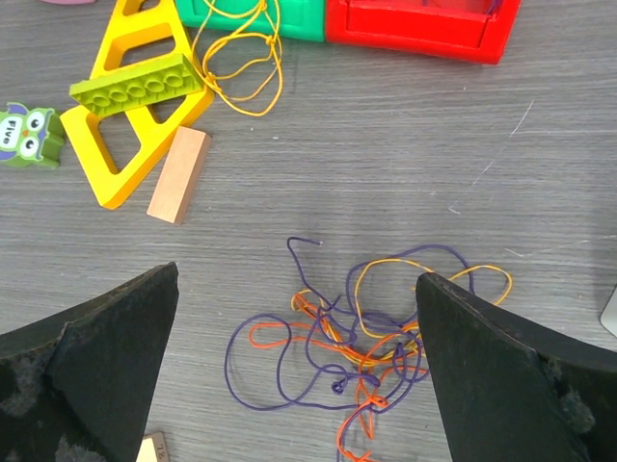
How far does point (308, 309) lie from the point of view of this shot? ~29.8 cm
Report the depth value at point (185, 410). ~30.3 cm
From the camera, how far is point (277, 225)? ~31.3 cm
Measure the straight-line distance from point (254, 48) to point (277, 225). ~15.1 cm
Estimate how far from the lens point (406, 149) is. ~30.4 cm
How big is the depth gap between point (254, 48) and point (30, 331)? ~25.5 cm
